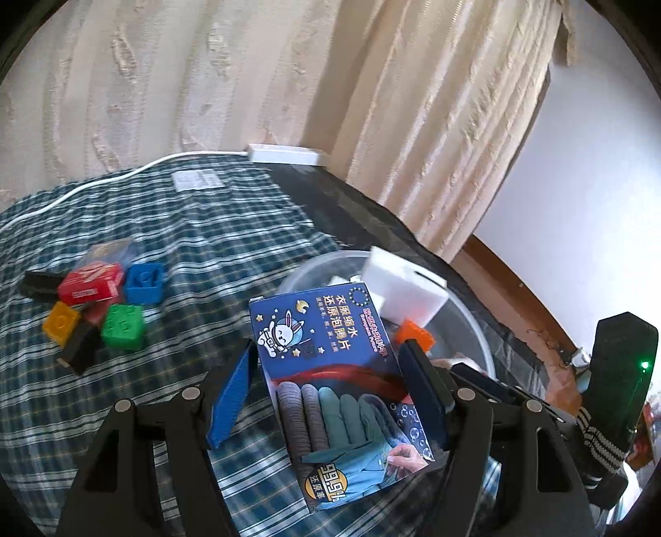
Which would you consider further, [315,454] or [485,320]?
[485,320]

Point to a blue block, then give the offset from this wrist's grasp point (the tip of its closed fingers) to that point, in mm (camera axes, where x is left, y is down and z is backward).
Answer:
(145,282), offset (156, -29, -49)

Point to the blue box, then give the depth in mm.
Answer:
(335, 388), 98 mm

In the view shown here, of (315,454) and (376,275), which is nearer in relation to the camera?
(315,454)

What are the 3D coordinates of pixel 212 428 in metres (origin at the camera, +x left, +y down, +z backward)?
(0.034, 0.046, -0.061)

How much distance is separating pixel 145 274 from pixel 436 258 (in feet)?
1.31

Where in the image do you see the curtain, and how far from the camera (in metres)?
(248, 82), 0.345 metres

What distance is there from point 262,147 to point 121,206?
0.31 meters

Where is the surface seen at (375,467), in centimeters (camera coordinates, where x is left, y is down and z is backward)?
(-2.0, 7.8, -8.0)

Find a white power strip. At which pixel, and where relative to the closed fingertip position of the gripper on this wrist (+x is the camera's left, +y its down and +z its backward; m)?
(285, 153), offset (0.084, -0.294, -0.359)

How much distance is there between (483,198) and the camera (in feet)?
3.79

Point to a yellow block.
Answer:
[61,322]

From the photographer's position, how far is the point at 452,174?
0.83 m

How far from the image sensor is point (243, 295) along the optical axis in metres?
0.23

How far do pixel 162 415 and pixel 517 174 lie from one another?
2.69 meters

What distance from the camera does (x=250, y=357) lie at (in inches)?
3.96

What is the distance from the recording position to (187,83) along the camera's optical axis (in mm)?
277

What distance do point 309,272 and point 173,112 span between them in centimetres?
37.5

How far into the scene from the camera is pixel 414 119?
0.49 metres

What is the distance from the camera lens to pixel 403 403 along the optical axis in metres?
0.10

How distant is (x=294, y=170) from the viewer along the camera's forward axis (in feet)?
1.59

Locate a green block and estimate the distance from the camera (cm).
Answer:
(123, 326), 14.5 cm

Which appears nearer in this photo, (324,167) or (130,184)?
(130,184)
